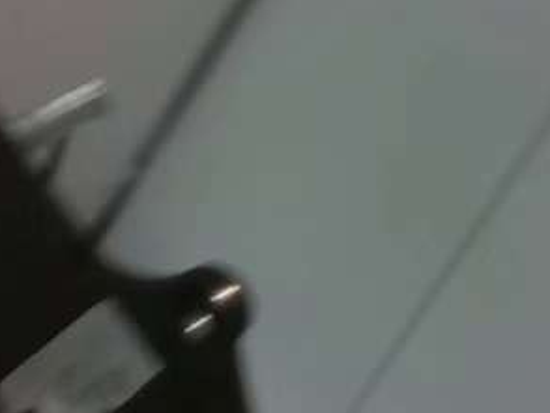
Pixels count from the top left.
Query: the point at <425, 309> further than 180 centimetres from cam
Reply YES or NO.
Result: NO.
Query: Estimate the camera's range to the point at <376, 245>. (Unit: centimeters)
Result: 84.3
Query: The point at <442, 170> — depth in centimeters?
Result: 80.8
Query: What is the distance between the camera and the point at <361, 25> in centimeters?
Result: 86.3
Query: What distance separates the point at <378, 15> from the camera in centimeters?
Result: 85.2
Query: What is the depth value of the point at <378, 277> in centimeters?
Result: 84.0
Query: What is the distance between the camera and the point at <466, 404> in centimeters?
Result: 78.3
